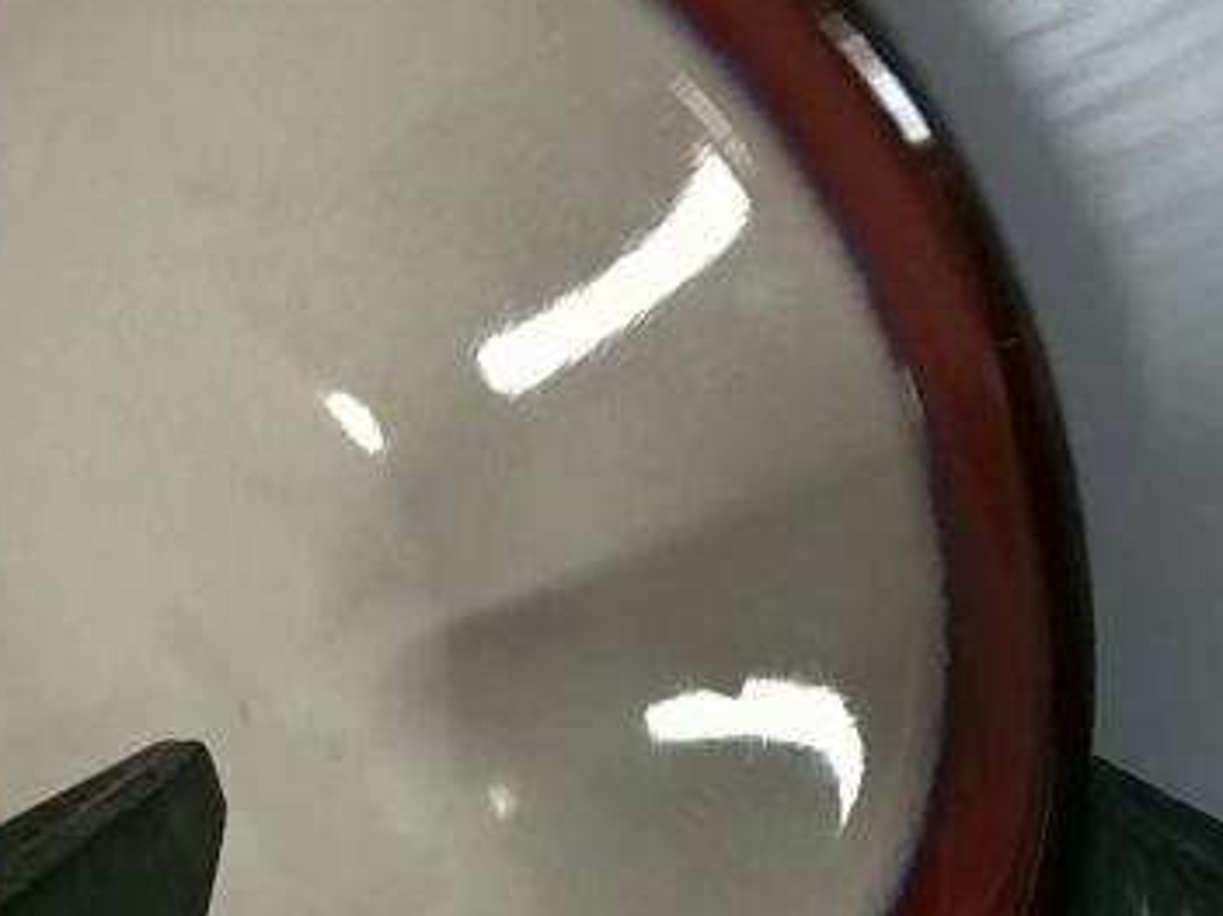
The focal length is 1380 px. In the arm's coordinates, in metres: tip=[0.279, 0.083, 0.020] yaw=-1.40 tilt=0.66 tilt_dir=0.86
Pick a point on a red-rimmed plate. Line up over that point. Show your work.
Red-rimmed plate: pixel (336, 283)
Spot straight below the gripper: (645, 739)
Offset right in the image ≈ -0.039 m
Offset up in the image ≈ 0.049 m
Image right, in the arm's axes = (cos(yaw), sin(yaw)) = (cos(-1.40), sin(-1.40)) = (0.170, -0.985)
Image up, in the arm's axes = (-sin(yaw), cos(yaw)) = (0.985, 0.170)
Move = offset right × image right + offset up × image up = -0.039 × (0.170, -0.985) + 0.049 × (0.985, 0.170) = (0.042, 0.047) m
Target = tip + move = (0.279, 0.083) + (0.042, 0.047) = (0.321, 0.130) m
Distance to move = √(0.042² + 0.047²) = 0.063 m
Lined up before the move (within 0.02 m)? 0.063 ≥ 0.02, so no
